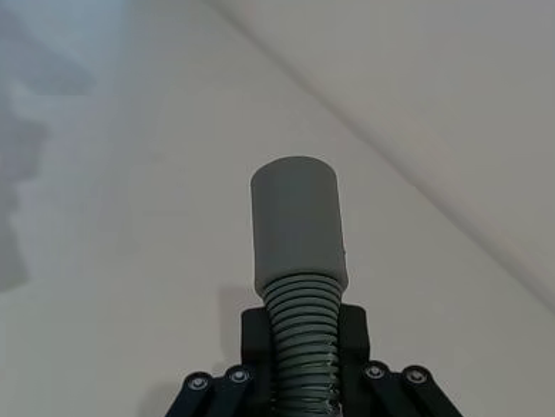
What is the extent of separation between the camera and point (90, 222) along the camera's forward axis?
381mm

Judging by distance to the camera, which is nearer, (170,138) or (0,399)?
(0,399)

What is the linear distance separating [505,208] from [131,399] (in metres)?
0.400

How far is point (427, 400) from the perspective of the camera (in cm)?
14.0

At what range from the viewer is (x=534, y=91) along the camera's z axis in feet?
1.616

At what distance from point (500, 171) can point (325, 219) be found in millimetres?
407

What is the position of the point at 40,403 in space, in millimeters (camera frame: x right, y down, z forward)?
(-116, 95, 265)

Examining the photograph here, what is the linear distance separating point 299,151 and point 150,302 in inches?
10.22

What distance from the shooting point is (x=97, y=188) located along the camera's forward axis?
16.21 inches

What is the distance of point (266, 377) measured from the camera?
151 mm

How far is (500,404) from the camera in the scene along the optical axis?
15.03 inches

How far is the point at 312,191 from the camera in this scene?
18.1cm

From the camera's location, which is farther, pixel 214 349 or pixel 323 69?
pixel 323 69

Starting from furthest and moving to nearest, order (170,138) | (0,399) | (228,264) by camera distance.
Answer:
(170,138)
(228,264)
(0,399)

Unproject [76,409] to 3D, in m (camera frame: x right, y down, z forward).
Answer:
(-0.099, 0.099, 0.269)

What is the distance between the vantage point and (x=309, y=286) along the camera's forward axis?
0.544 ft

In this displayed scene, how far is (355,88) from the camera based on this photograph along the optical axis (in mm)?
636

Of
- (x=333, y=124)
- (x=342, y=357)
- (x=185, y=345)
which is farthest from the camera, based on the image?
(x=333, y=124)

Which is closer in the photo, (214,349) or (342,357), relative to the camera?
(342,357)

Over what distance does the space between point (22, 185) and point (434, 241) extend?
34.2 cm

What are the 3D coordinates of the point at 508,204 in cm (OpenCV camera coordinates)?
(22.0, -0.4, 53.2)

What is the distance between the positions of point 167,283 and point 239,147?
19.6cm
